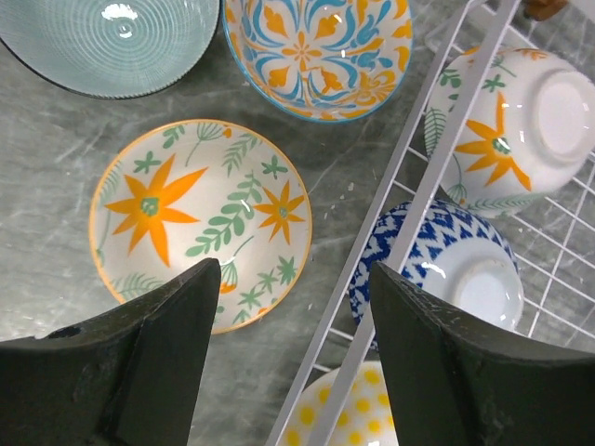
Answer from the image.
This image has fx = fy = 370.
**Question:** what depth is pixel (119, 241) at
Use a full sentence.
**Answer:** Looking through the camera, pixel (119, 241) is about 20.5 centimetres away.

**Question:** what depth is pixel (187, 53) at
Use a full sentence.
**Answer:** Looking through the camera, pixel (187, 53) is about 20.3 centimetres away.

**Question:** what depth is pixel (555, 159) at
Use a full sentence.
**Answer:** Looking through the camera, pixel (555, 159) is about 21.4 centimetres away.

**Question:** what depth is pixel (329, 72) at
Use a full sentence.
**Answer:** Looking through the camera, pixel (329, 72) is about 26.3 centimetres away.

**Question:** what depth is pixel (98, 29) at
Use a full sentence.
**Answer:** Looking through the camera, pixel (98, 29) is about 21.1 centimetres away.

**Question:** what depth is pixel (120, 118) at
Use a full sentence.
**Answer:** Looking through the camera, pixel (120, 118) is about 23.6 centimetres away.

